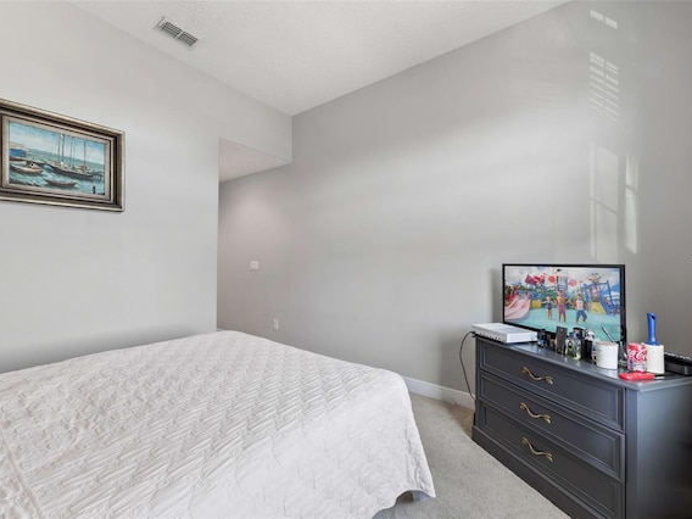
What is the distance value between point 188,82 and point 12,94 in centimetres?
118

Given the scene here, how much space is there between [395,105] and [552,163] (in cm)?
145

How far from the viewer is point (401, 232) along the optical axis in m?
2.92

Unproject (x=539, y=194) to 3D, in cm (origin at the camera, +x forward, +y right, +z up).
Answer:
(224, 134, 45)

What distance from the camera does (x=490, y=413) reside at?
1.99 meters

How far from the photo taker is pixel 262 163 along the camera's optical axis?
3.81 metres

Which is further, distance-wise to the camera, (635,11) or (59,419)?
(635,11)

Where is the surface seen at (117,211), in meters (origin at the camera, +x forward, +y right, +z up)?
(2.28, -1.64, 0.34)

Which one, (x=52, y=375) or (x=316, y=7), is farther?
(x=316, y=7)

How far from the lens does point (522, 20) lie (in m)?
2.30

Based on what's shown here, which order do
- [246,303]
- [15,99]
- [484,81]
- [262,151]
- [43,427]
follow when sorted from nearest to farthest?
[43,427], [15,99], [484,81], [262,151], [246,303]

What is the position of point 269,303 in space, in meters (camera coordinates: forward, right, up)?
(3.99, -0.95, -0.55)

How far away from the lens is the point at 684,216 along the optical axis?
5.74ft

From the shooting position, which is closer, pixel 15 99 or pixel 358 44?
pixel 15 99

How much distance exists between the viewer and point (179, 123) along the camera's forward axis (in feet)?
8.73

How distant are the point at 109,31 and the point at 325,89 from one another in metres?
1.75

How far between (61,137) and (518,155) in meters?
3.10

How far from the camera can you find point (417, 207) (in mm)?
2826

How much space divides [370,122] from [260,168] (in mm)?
1596

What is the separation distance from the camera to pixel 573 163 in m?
2.11

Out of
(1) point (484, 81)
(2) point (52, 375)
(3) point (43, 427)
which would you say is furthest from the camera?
(1) point (484, 81)

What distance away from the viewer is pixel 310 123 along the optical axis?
3.59 m

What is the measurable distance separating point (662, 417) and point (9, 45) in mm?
3823
